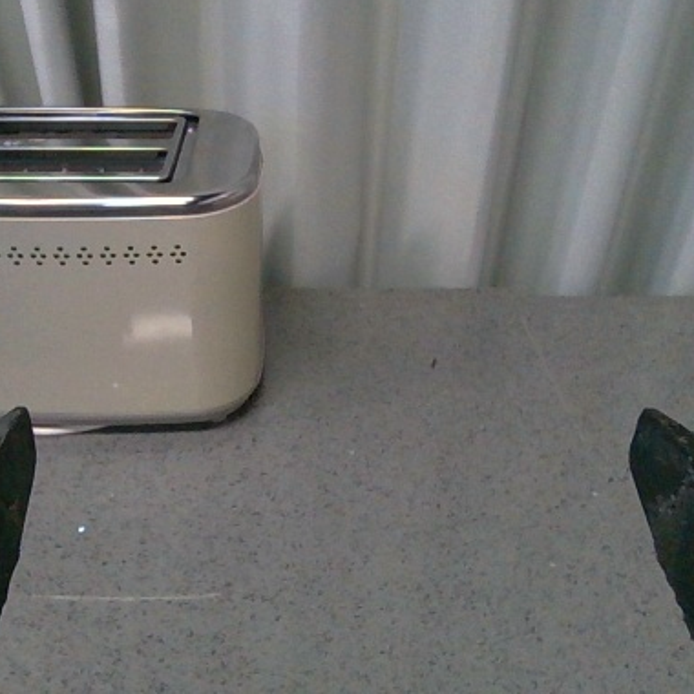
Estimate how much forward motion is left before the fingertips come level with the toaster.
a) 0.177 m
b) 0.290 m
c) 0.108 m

b)

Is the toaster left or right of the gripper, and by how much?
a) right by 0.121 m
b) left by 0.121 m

b)

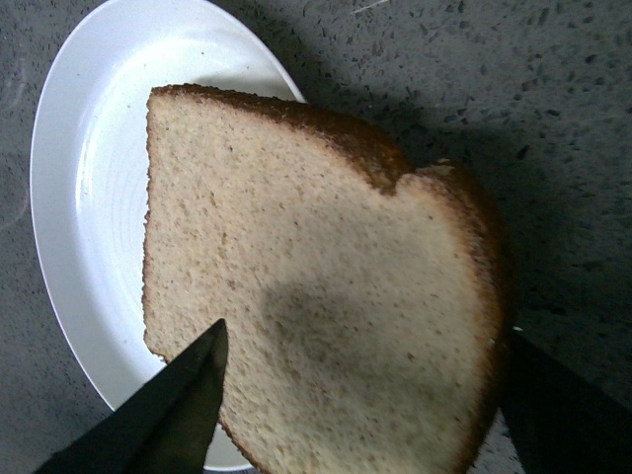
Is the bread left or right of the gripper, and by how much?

right by 0.001 m

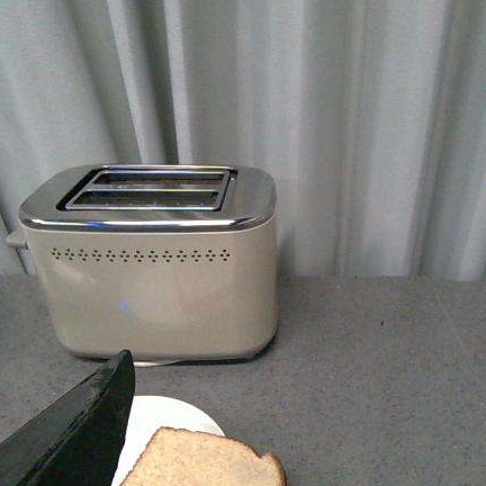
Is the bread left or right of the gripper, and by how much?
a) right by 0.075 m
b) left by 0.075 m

b)

